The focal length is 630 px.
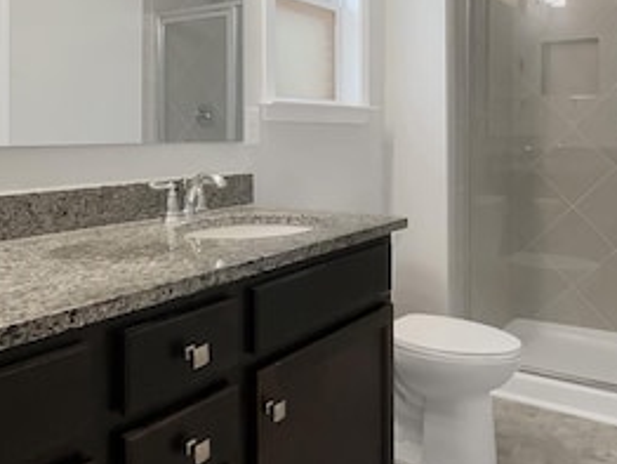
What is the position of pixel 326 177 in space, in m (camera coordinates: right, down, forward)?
(0.07, -0.21, 2.24)

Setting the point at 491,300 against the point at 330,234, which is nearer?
the point at 330,234

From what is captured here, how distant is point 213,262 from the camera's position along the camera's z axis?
1.12 metres

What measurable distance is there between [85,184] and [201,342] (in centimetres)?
62

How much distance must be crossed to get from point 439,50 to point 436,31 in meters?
0.08

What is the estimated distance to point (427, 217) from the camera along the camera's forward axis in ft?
8.32

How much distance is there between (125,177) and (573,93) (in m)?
2.13

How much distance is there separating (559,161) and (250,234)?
6.12 feet

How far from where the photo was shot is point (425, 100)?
8.09 ft

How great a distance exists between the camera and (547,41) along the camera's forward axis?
2776 millimetres

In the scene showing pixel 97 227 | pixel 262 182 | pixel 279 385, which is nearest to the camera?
pixel 279 385

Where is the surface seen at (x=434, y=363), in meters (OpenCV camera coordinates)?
(0.38, 0.37, 1.94)

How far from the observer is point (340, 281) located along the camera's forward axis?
4.65ft

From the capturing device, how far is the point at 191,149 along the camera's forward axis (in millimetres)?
1742

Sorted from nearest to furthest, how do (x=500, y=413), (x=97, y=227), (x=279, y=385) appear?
(x=279, y=385) < (x=97, y=227) < (x=500, y=413)

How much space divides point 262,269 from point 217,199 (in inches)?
27.4

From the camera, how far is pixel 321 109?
2140 mm

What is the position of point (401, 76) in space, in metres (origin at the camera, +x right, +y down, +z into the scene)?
(0.39, -0.65, 2.51)

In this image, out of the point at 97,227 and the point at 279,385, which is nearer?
the point at 279,385

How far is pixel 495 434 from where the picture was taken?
2321mm

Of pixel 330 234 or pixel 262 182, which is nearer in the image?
pixel 330 234

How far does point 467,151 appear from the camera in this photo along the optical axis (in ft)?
8.87

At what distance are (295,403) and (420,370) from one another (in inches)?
30.5
